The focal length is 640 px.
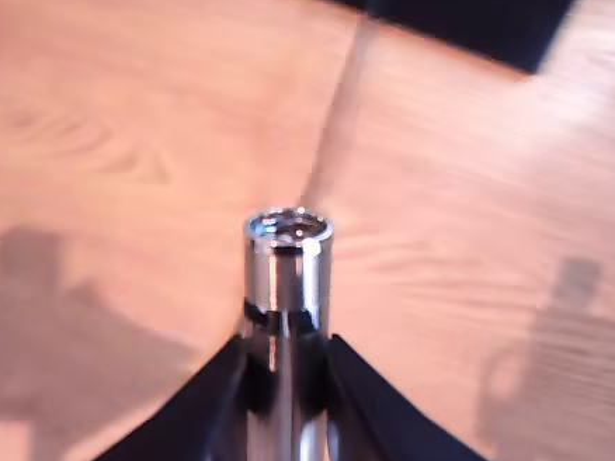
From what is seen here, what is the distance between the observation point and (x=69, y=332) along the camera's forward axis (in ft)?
1.334

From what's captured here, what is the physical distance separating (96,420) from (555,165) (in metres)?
0.315

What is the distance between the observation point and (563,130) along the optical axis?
0.390m

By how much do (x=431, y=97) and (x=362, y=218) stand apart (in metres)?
0.091

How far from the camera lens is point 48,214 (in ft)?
1.425

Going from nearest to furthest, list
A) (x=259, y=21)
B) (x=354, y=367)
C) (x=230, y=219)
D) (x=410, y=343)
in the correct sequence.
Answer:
(x=354, y=367) < (x=410, y=343) < (x=230, y=219) < (x=259, y=21)

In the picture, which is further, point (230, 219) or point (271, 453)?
point (230, 219)

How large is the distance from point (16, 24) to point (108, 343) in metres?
0.269

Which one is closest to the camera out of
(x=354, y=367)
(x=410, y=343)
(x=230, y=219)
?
(x=354, y=367)

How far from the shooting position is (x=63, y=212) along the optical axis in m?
0.432

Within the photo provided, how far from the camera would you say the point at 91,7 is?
0.480 m

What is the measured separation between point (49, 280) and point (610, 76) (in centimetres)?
37.6

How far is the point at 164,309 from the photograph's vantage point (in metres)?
0.400

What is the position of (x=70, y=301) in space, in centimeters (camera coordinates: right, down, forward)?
(-15.5, 4.7, 41.3)

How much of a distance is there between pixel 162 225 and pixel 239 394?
1.048 feet

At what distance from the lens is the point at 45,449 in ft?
1.272

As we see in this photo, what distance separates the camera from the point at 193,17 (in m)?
0.461

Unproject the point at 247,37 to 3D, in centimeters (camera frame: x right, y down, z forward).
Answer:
(-4.2, -13.7, 44.8)

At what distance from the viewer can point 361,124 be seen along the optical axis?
413mm

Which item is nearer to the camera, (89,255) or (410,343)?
(410,343)

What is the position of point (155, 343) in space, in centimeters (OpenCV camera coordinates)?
(-9.5, 7.1, 39.5)

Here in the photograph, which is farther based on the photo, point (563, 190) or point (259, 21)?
point (259, 21)

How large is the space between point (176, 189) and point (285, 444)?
31.2 centimetres
